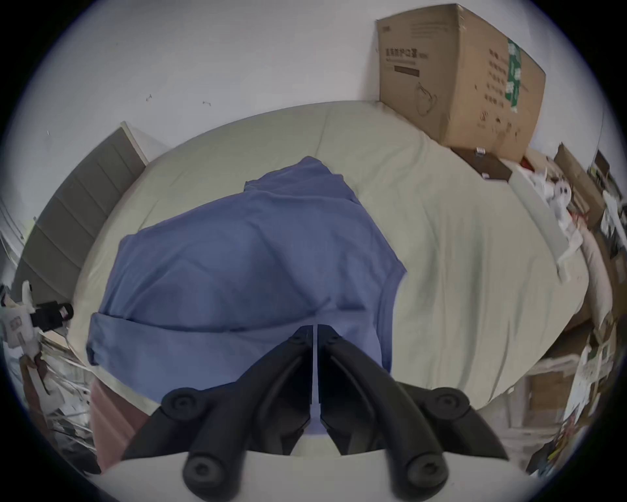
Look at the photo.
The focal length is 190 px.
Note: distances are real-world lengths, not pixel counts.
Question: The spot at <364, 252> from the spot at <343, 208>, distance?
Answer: 7.0 centimetres

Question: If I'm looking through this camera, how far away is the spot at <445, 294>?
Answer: 20.8 centimetres

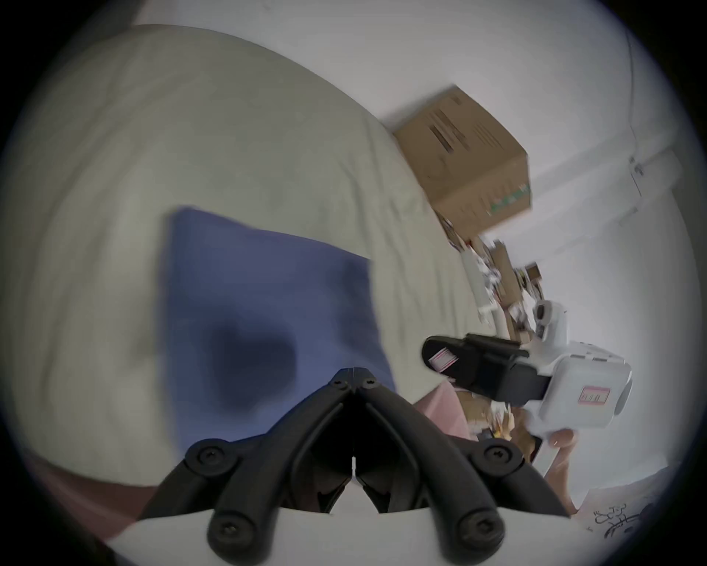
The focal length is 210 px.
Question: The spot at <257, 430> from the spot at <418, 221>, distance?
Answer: 61.1 centimetres

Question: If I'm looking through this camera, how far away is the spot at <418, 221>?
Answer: 58.7 centimetres

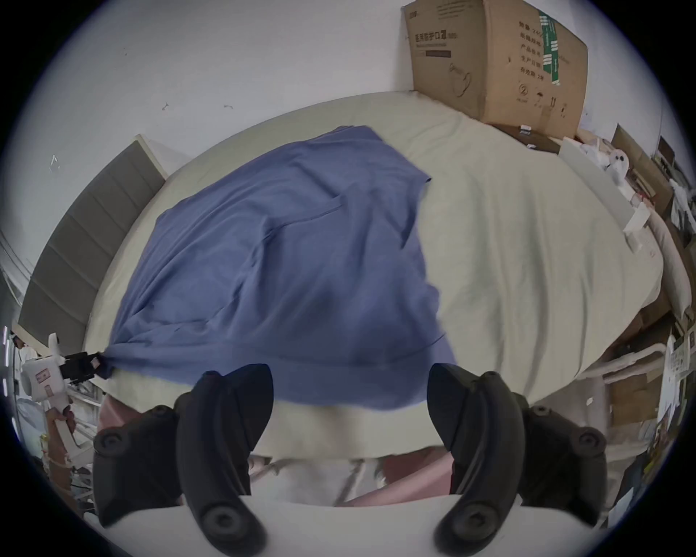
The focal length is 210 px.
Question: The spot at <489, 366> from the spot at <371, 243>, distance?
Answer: 17.3 centimetres

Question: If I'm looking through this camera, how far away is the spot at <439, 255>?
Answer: 20.4 centimetres

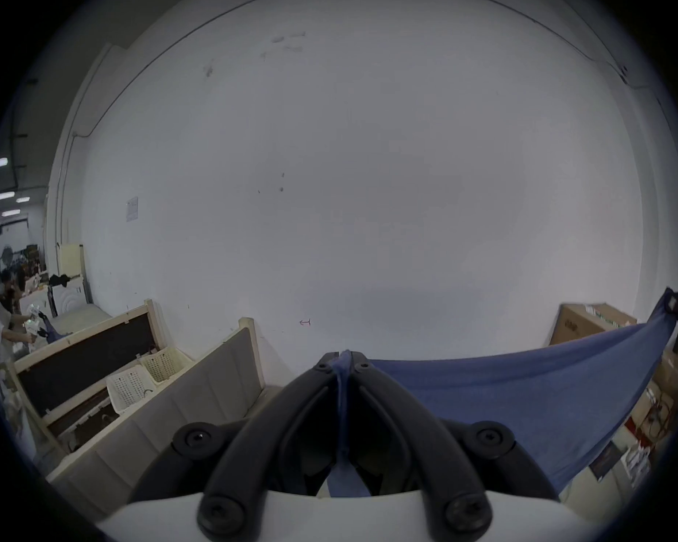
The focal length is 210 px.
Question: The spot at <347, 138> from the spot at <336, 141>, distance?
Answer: 4.3 centimetres

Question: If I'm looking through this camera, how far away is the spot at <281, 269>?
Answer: 82.5 centimetres

